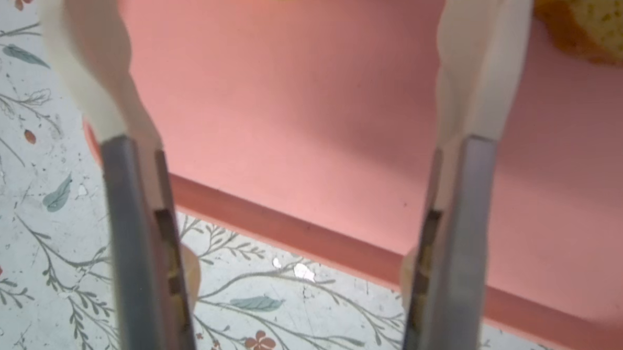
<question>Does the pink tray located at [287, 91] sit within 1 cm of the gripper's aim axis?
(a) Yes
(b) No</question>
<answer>b</answer>
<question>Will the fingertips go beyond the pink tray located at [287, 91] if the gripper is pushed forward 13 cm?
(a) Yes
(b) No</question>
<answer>a</answer>
